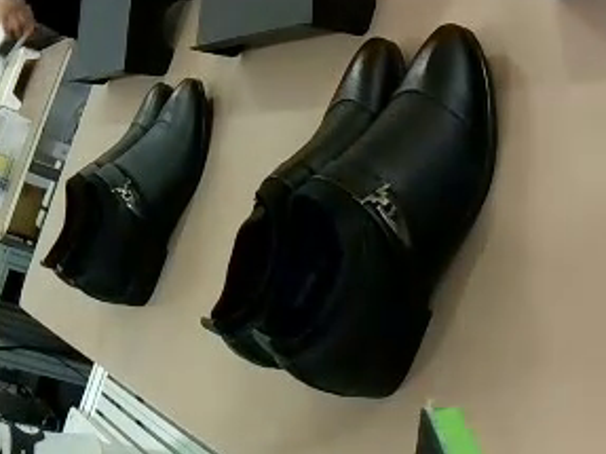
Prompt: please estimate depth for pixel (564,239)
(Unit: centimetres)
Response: Pixel (564,239) sits about 45 cm away.

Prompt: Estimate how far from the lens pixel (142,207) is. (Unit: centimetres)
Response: It's 80 cm away.

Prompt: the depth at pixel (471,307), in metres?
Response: Somewhere near 0.49 m.

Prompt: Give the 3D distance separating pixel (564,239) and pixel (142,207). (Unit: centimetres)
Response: Somewhere around 49 cm.

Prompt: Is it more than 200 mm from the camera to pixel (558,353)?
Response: Yes

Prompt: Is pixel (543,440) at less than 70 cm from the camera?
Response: Yes

